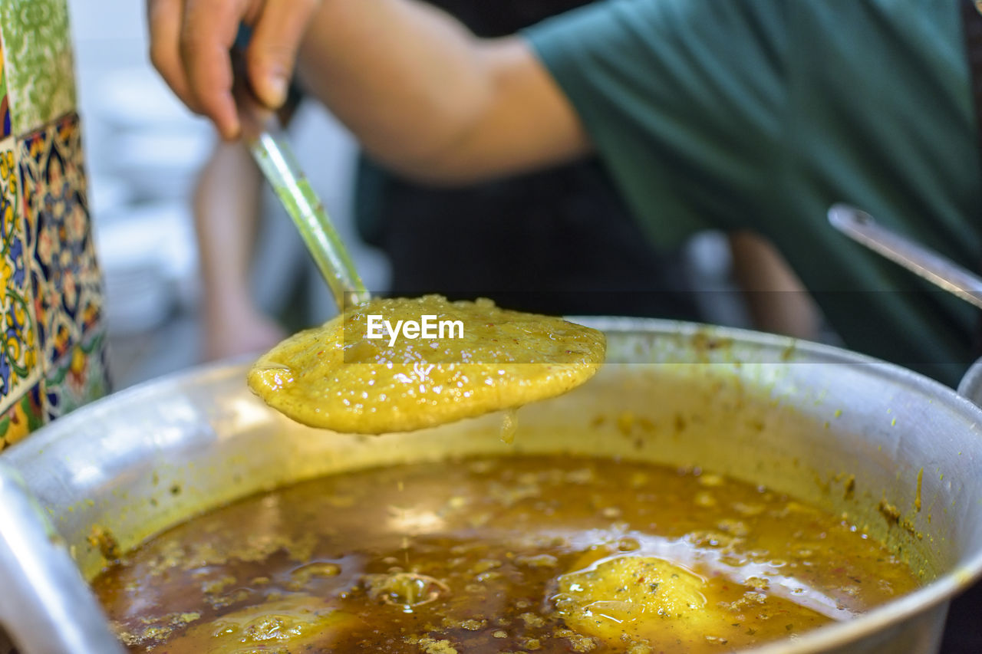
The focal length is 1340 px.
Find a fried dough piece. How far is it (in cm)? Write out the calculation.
Position in the image: (423, 366)
Opposite edges: (248, 381), (605, 346)
Size in pixels = sqrt((605 - 248)^2 + (381 - 346)^2) = 359 px
Physical size ≈ 15.8 cm
Depth = focal length * physical size / size in pixels = 1340 * 15.8 / 359 = 59.0 cm
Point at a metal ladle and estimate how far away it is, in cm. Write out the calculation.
Position in the image: (295, 195)
Opposite edges: (233, 53), (354, 304)
Size in pixels = sqrt((354 - 233)^2 + (304 - 53)^2) = 279 px
Physical size ≈ 13.8 cm
Depth = focal length * physical size / size in pixels = 1340 * 13.8 / 279 = 66.3 cm
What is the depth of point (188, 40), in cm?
65.8
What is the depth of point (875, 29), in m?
0.804
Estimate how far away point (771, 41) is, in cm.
84.0
